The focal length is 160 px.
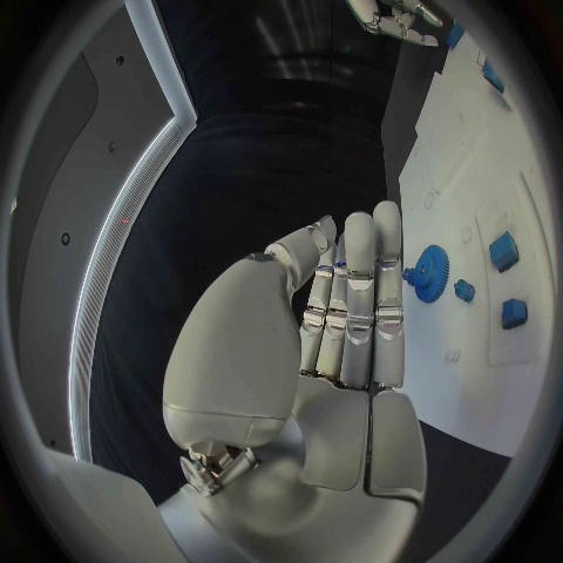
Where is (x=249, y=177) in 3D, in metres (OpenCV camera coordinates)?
(-0.182, -0.434, 0.760)

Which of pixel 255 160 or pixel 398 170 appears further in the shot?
pixel 255 160

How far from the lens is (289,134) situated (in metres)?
0.806

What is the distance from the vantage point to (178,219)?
75.9 centimetres

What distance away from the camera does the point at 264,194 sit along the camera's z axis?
2.372 feet

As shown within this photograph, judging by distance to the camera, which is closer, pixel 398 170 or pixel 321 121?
pixel 398 170

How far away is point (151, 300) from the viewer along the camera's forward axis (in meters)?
0.664

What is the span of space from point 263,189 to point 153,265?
70.0 centimetres

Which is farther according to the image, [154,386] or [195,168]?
[195,168]

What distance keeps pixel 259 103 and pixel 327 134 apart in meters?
0.594

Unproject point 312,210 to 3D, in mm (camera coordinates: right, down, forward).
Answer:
(128, -248, 671)

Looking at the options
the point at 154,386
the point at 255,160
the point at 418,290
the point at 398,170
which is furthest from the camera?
the point at 255,160

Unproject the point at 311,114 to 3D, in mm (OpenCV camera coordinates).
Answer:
(182, -871, 812)

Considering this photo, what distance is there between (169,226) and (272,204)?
2.012 feet

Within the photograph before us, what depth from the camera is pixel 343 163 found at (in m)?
0.709

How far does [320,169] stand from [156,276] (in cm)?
97.7

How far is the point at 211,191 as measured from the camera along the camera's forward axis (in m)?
0.772

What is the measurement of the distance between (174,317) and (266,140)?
3.071 ft

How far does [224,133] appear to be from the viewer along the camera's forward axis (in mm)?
898

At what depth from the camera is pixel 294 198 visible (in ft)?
2.285

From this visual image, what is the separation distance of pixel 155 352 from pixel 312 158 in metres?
1.134

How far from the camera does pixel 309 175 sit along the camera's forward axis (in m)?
0.718

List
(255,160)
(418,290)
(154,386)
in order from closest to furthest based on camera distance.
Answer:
(418,290) → (154,386) → (255,160)
